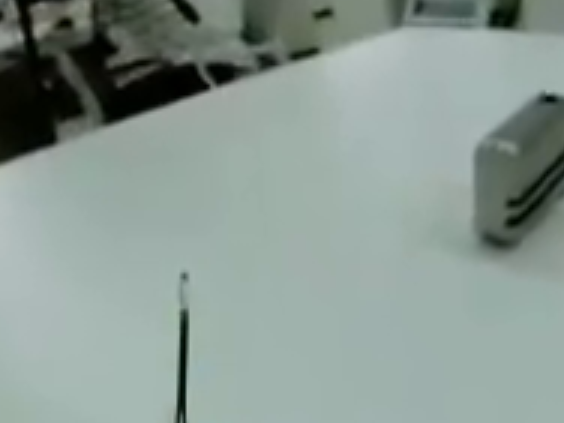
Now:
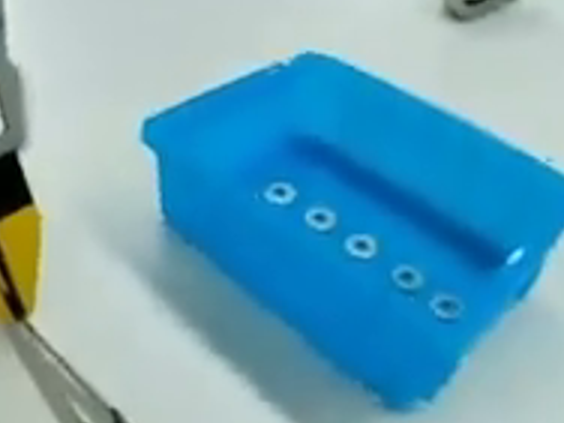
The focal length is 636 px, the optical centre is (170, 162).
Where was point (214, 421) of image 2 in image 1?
out of view
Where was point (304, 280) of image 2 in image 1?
out of view
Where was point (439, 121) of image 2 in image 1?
out of view
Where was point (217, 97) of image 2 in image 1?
out of view
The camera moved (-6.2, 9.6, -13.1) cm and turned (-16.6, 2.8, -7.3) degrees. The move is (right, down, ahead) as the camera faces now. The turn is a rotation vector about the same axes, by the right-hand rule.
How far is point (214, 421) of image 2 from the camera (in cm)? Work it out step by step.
Match in image 1: out of view, so can't triangulate
Depth ≈ 21.7 cm
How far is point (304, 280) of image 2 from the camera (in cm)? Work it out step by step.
Match in image 1: out of view, so can't triangulate
Depth ≈ 22.8 cm
